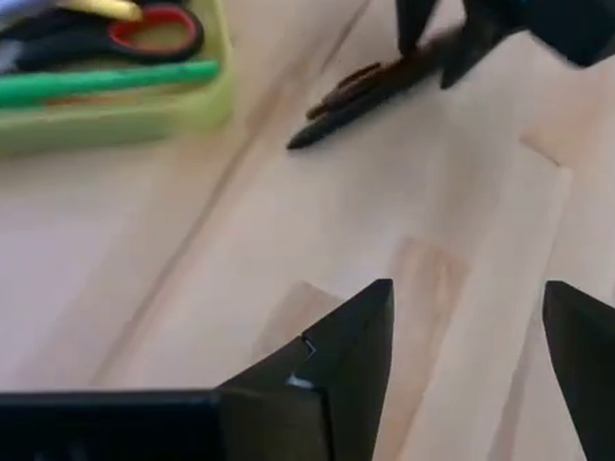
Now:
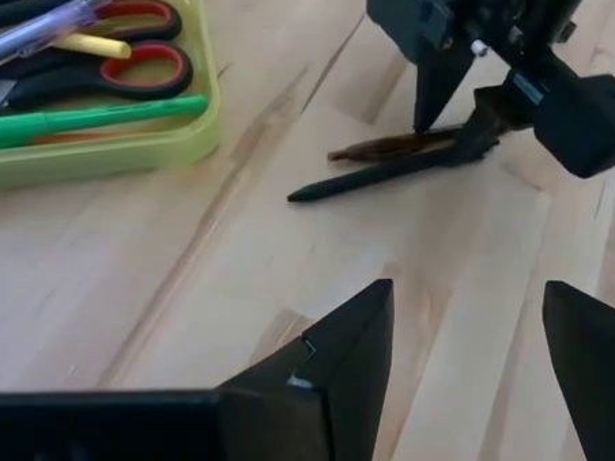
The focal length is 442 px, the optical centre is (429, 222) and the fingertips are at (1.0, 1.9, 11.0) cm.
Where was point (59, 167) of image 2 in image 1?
[67, 131]
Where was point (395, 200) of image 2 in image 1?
[407, 160]
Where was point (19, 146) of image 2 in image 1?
[28, 107]
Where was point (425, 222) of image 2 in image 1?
[442, 194]
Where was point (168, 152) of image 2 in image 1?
[178, 119]
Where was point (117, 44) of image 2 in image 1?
[127, 5]
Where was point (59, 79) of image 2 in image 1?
[66, 41]
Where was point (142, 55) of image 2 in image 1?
[152, 17]
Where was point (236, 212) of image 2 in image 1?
[247, 183]
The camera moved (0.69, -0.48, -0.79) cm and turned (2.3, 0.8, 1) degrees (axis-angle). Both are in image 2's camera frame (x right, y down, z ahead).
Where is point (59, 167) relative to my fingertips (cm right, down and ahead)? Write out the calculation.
Match in image 1: (67, 131)
Lens distortion: small, but the shift is too small to rely on once the turn is undone
Depth by eye ≈ 21.5 cm
Right of the camera ≈ -18.3 cm
Down from the camera ≈ -2.7 cm
Offset = (right, down, depth) − fingertips = (-18.3, -2.7, 21.5) − (1.0, 1.9, 11.0) = (-19.3, -4.6, 10.5) cm
Would the fingertips close on that exact spot? no
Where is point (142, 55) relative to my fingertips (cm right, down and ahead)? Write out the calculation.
Match in image 1: (152, 17)
Lens distortion: small
Without the rotation = (152, 17) rotated by (-2.3, -0.8, -1) degrees = (145, 41)
Disparity in y = 41 − 55 = -14 px
Pixels from centre = 41 − 222 = -181 px
Depth = (focal length × move down − pixels from centre × move ahead) ÷ disparity = (442 × (-0.48) − (-181) × (-0.79)) ÷ (-14) = (-212.16 − 142.99) ÷ (-14) = -355.15 ÷ (-14) = 25.4 cm
Right of the camera ≈ -16.7 cm
Down from the camera ≈ -9.7 cm
Offset = (right, down, depth) − fingertips = (-16.7, -9.7, 25.4) − (1.0, 1.9, 11.0) = (-17.7, -11.6, 14.4) cm
Would the fingertips close on that exact spot? no
